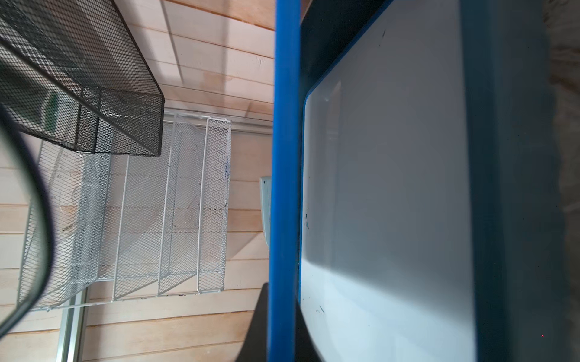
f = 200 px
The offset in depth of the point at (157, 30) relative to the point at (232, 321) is -21 centimetres.
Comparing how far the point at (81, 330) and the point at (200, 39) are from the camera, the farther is the point at (81, 330).
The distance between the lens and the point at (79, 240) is 38 centimetres.
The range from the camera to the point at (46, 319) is 42 centimetres.
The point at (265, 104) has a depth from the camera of 47 centimetres.
